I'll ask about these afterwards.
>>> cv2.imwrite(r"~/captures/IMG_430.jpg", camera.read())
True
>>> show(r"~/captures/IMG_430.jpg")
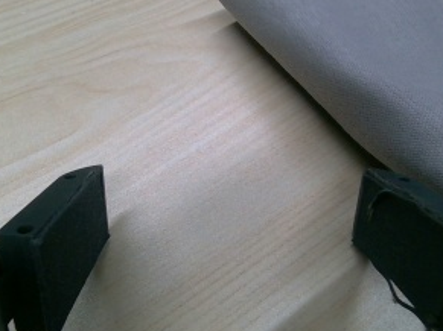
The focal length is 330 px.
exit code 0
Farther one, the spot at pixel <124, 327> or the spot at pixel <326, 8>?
the spot at pixel <326, 8>
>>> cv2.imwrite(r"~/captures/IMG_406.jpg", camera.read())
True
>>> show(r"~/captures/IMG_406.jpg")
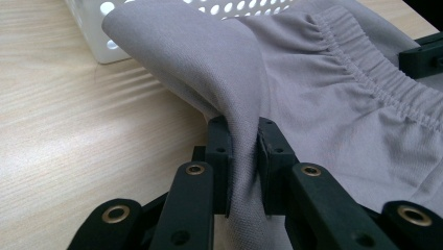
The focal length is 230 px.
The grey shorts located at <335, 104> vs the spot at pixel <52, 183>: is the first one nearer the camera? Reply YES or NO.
NO
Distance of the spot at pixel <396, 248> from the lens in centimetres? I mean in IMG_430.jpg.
about 7.7 centimetres
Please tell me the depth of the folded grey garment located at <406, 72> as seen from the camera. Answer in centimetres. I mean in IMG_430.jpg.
about 10.6 centimetres
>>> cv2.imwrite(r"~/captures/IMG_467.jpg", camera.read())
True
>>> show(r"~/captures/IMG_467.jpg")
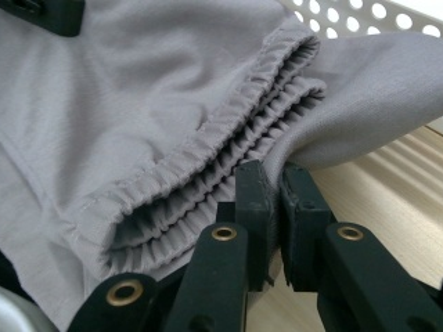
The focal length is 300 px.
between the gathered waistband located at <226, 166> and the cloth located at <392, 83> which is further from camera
the gathered waistband
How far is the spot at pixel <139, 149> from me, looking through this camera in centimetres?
about 14.7 centimetres
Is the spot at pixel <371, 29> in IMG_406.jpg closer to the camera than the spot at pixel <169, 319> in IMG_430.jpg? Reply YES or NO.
NO
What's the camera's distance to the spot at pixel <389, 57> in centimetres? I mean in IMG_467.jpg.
about 9.9 centimetres
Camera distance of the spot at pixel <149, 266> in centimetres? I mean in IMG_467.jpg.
about 11.4 centimetres
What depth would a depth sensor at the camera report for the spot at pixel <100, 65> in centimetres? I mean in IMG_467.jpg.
about 17.4 centimetres
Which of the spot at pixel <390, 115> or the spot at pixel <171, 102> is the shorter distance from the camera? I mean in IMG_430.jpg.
the spot at pixel <390, 115>
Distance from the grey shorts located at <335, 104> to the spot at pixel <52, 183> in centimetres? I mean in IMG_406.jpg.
about 19.9 centimetres
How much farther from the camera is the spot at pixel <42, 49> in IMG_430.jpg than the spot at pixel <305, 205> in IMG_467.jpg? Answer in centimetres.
6.3 centimetres
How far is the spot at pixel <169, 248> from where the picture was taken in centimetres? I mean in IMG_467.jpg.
about 11.5 centimetres
